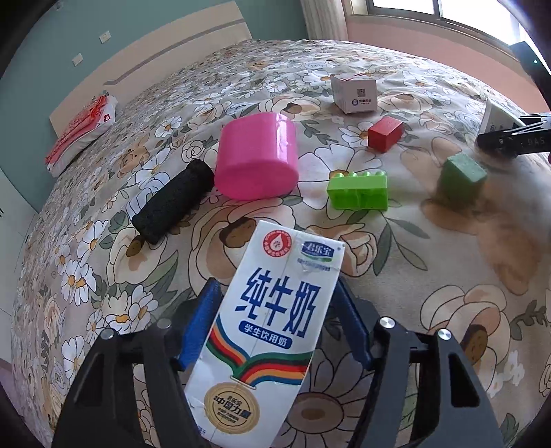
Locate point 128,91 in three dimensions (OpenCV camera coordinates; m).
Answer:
(-1.138, -1.046, 1.037)

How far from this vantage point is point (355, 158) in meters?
0.176

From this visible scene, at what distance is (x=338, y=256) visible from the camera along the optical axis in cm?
9.3

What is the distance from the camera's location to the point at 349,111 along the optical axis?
217mm

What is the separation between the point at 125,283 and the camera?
0.149 metres

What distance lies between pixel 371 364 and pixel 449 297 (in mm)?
72

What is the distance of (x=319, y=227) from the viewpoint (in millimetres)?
144

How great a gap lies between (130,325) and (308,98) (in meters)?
0.340

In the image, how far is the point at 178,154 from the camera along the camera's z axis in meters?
0.251

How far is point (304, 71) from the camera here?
0.356 metres

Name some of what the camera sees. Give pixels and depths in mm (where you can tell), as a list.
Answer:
- pink cup (257,160): 137 mm
- red block (385,133): 161 mm
- white milk carton (272,331): 81 mm
- lime toy brick (358,190): 137 mm
- black roll (174,200): 165 mm
- green cube (461,179)

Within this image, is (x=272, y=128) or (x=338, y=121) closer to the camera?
(x=272, y=128)

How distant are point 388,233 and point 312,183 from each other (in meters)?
0.074

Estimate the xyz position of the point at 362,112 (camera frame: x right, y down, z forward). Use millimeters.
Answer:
(105, -146, 219)

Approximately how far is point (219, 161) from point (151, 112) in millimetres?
698

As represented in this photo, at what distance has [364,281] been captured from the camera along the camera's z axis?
0.111 meters

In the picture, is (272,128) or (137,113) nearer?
(272,128)

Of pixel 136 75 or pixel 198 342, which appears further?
pixel 136 75
